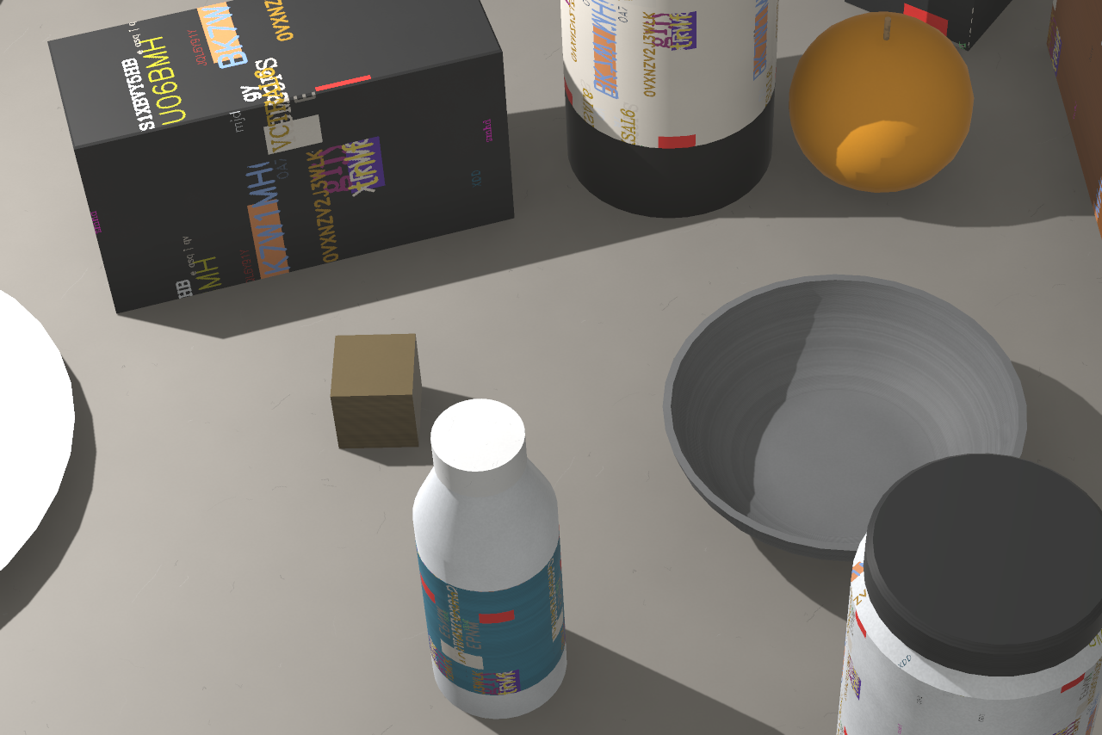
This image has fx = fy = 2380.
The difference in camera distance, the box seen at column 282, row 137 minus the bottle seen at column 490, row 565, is 6.2 inches.
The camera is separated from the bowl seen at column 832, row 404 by 36.1 inches.
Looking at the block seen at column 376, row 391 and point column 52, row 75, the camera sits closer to the block seen at column 376, row 391.
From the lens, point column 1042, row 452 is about 35.5 inches away.
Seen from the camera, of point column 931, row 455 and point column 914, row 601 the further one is point column 931, row 455.
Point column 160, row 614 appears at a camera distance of 34.2 inches.
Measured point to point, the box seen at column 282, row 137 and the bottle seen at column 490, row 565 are 9.3 inches apart.
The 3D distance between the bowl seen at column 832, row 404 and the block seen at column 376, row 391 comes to 6.9 inches.
